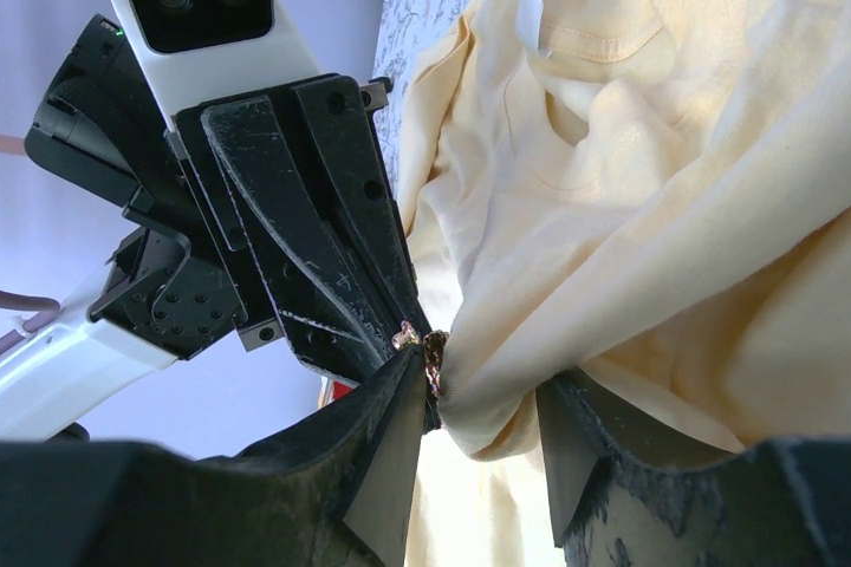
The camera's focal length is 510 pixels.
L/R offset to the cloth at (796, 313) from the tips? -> right: 3.3 in
